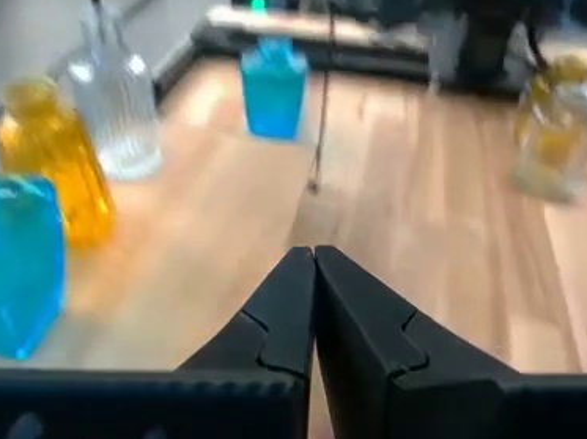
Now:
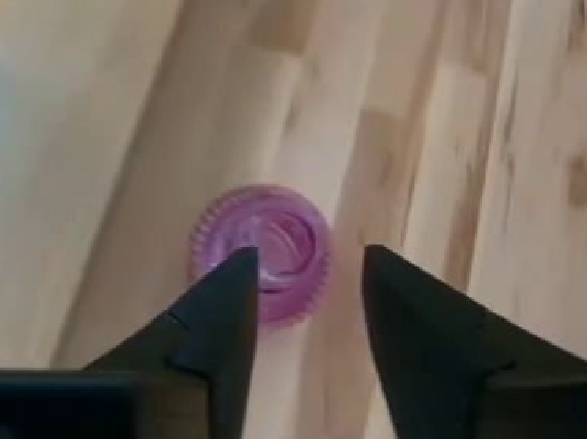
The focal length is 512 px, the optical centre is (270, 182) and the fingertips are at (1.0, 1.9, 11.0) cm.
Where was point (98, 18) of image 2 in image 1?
[212, 288]
